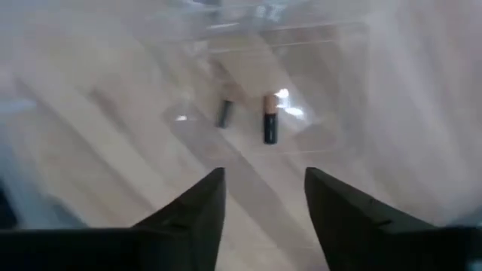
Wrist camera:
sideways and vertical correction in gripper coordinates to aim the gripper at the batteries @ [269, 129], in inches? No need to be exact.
Shift 1 inch to the right and 1 inch down.

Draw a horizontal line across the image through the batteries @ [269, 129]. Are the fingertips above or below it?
The fingertips appear below the batteries @ [269, 129] in the image.

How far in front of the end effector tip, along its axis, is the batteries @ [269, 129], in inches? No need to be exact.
It's 6 inches.

